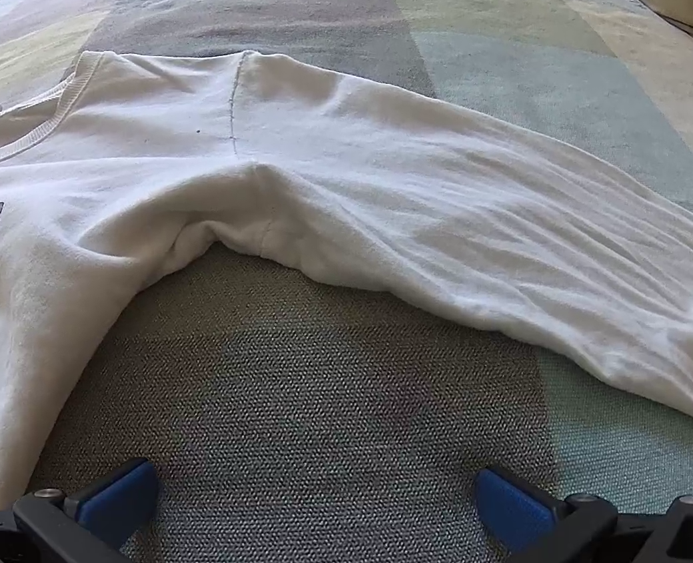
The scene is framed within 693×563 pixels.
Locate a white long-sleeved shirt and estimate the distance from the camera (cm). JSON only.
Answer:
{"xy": [148, 118], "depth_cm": 23.8}

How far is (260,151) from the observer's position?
0.219 m

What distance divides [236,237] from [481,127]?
5.42 inches

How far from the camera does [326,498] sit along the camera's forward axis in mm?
135

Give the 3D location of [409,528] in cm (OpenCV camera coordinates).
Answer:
(1.9, 7.0, 13.0)

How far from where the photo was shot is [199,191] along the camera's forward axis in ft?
0.563

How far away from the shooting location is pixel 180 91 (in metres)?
0.257

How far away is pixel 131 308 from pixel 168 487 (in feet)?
0.229

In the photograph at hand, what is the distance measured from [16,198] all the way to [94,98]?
10.9 centimetres

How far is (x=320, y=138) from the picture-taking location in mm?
228

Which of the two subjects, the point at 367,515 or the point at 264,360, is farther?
the point at 264,360

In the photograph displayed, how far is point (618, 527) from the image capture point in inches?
2.92

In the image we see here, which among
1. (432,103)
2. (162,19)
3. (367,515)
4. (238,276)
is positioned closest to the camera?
(367,515)

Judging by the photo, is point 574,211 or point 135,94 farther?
point 135,94

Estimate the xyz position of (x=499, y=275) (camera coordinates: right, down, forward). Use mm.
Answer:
(55, -3, 173)

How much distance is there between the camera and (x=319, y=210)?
0.570 ft

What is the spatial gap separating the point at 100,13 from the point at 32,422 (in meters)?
0.395

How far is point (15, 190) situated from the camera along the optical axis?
183 mm
